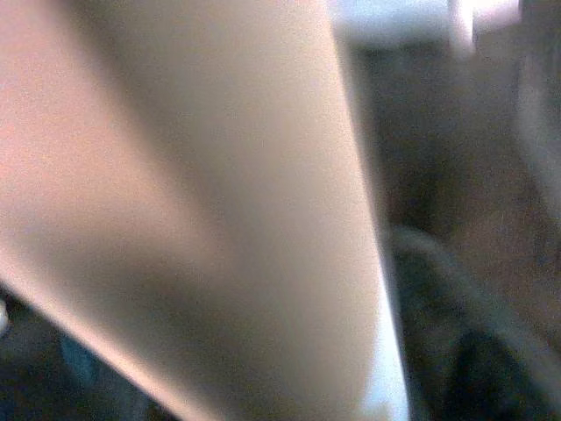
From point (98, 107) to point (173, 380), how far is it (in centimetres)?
4.8

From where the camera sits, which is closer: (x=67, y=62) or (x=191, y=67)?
(x=67, y=62)

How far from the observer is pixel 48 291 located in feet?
0.140

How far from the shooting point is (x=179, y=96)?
96 millimetres

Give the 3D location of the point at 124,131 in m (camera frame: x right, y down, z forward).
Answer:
(-0.032, -0.015, 0.074)

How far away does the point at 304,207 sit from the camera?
4.9 cm

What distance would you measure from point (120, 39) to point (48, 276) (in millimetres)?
34

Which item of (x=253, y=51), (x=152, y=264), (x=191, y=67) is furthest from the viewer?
(x=191, y=67)

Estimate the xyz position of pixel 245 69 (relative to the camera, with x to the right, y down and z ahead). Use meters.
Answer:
(-0.007, -0.026, 0.069)

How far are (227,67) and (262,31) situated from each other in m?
0.034

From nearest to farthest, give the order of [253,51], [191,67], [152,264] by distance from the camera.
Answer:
1. [152,264]
2. [253,51]
3. [191,67]

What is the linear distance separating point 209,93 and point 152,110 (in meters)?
0.026

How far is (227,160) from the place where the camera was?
9.1 cm

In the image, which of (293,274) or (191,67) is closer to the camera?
(293,274)

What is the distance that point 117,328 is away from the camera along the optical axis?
0.149 ft

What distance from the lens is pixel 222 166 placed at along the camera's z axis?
84 mm

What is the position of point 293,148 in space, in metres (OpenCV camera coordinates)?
(0.003, -0.012, 0.073)

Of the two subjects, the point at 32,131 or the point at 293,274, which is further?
the point at 32,131

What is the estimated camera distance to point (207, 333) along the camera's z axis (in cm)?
4.5

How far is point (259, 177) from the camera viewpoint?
46 millimetres

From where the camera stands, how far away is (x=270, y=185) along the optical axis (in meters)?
0.046
